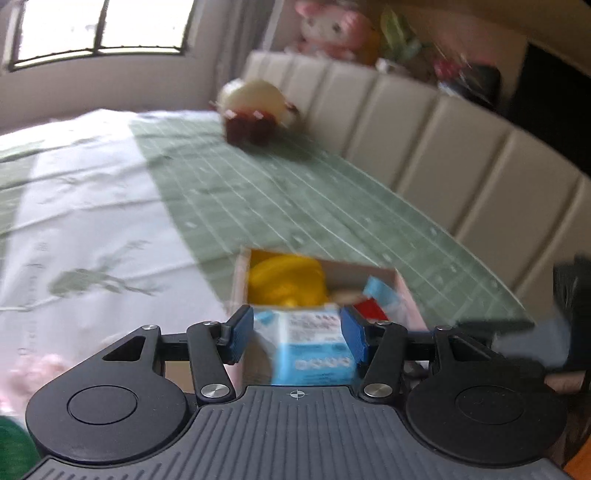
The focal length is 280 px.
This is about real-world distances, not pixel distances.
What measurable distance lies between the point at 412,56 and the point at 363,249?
854mm

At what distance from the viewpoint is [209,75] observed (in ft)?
5.569

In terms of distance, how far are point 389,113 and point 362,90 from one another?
0.115 metres

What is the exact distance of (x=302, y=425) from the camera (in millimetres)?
49

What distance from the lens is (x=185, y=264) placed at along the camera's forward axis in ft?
1.115

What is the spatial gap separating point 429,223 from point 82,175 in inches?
30.73

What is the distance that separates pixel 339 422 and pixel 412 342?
0.048 metres

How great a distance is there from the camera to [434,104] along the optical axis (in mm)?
534

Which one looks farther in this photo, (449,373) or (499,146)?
(499,146)

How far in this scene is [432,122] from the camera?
0.547 m

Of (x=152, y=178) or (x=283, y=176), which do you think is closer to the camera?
(x=152, y=178)

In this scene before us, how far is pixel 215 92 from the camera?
1761 millimetres

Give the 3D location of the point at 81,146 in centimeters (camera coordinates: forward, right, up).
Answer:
(54.5, -58.6, 26.5)

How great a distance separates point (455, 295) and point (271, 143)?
0.694 metres

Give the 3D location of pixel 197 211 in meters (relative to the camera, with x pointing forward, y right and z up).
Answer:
(0.447, -0.169, 0.056)

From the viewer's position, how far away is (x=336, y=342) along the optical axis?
0.194 meters

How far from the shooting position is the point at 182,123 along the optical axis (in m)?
0.867

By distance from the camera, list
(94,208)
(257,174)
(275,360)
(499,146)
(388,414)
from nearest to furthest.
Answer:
(388,414) < (275,360) < (94,208) < (499,146) < (257,174)

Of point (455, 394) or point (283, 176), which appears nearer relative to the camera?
point (455, 394)

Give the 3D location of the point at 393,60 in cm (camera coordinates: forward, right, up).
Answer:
(83.9, 36.7, 70.1)

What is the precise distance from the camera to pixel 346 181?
72.5cm

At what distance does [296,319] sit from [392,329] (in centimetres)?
12.5

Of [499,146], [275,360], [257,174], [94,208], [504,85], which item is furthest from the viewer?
[504,85]
